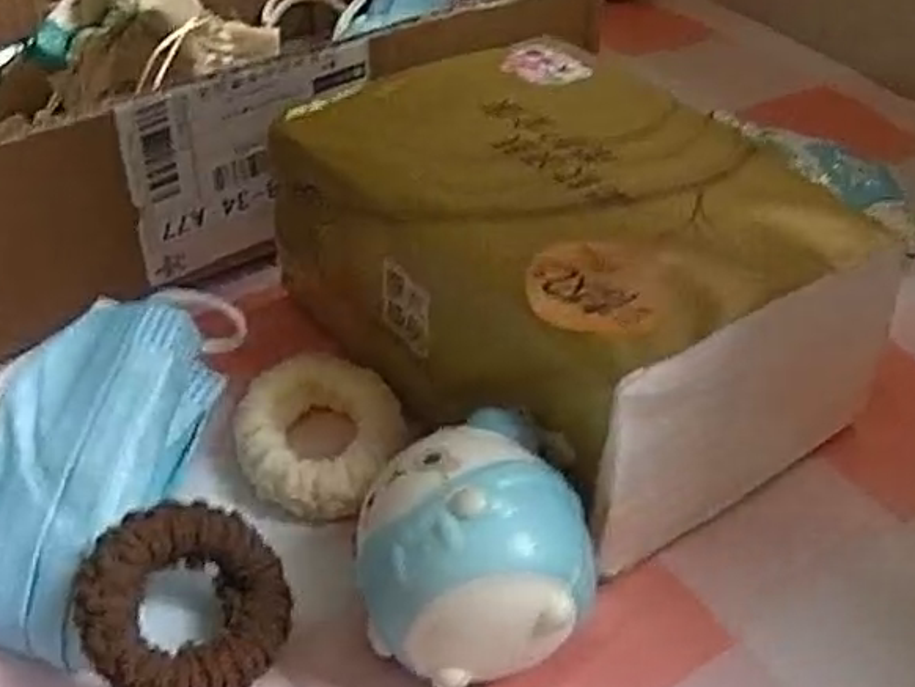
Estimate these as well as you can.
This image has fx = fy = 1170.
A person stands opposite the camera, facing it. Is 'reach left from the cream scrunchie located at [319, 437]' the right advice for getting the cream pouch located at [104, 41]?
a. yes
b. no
b. no
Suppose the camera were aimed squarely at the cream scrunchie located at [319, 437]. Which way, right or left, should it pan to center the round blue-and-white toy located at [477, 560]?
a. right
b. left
a. right
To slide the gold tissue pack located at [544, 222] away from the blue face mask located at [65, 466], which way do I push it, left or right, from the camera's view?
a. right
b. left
a. right
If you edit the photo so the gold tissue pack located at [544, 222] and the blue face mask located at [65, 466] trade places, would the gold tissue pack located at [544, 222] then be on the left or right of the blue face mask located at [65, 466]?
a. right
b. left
b. left
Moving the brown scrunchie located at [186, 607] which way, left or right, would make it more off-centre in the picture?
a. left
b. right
a. left
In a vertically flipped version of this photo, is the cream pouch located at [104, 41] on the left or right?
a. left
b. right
a. left
